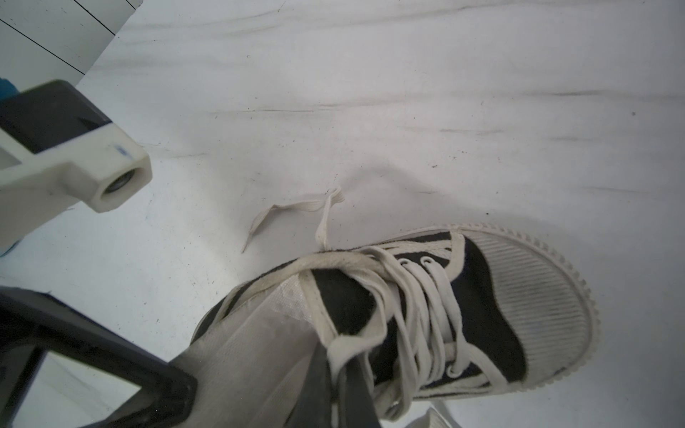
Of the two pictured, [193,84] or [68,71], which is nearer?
[193,84]

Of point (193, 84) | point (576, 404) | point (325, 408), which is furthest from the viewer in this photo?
point (193, 84)

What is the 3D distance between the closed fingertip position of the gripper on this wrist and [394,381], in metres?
0.030

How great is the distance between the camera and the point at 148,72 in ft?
1.072

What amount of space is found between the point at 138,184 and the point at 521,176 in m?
0.246

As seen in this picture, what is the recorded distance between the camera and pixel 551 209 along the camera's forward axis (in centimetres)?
16.6

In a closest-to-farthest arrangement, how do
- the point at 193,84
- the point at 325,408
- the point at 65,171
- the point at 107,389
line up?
the point at 325,408, the point at 65,171, the point at 107,389, the point at 193,84

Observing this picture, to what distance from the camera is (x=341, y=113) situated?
0.229 metres

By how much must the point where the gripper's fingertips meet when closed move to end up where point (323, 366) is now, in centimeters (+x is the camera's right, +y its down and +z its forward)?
(-0.3, -0.5, -1.9)

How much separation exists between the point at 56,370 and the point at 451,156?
1.402 ft

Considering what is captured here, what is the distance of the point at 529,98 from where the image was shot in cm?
18.9

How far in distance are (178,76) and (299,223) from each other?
259 millimetres

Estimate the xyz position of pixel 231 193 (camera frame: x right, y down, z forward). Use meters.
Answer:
(-0.101, -0.019, 0.241)

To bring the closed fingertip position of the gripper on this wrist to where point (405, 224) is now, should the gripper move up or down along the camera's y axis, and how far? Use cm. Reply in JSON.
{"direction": "up", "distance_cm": 4.3}

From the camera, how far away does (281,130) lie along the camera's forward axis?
24.3 cm

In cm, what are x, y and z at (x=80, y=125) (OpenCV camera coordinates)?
(-11.2, -3.6, 10.6)

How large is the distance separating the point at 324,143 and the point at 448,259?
14.5 centimetres

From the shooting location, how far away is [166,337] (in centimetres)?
22.1

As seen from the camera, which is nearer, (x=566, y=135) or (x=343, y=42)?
(x=566, y=135)

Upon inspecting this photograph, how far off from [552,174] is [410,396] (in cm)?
17.4

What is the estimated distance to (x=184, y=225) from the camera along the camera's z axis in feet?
0.809

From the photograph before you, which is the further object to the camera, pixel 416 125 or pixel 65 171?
pixel 416 125

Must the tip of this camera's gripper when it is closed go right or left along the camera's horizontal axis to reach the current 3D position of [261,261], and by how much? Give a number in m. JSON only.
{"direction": "left", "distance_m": 0.064}

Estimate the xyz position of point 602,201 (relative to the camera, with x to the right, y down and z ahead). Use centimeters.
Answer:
(18.0, -0.7, 16.0)

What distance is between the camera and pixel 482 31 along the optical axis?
0.214 meters

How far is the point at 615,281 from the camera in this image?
14.8 cm

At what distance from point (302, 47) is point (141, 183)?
0.718 feet
